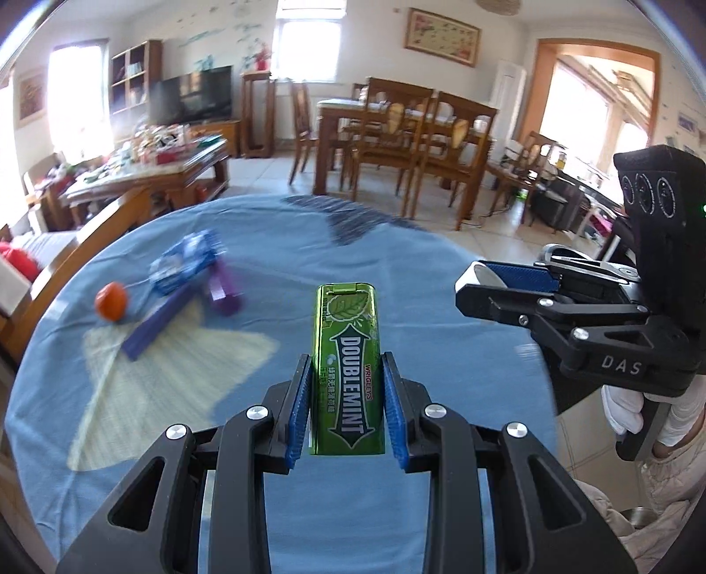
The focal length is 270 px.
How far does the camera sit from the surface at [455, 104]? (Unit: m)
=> I'd say 1.31 m.
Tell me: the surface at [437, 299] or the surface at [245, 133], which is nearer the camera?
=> The surface at [437, 299] is nearer the lens.
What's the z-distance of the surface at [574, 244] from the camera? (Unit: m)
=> Around 2.41 m.
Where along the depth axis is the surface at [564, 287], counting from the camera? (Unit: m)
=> Roughly 0.13 m from the viewpoint.
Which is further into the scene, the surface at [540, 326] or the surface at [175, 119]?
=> The surface at [175, 119], by depth.
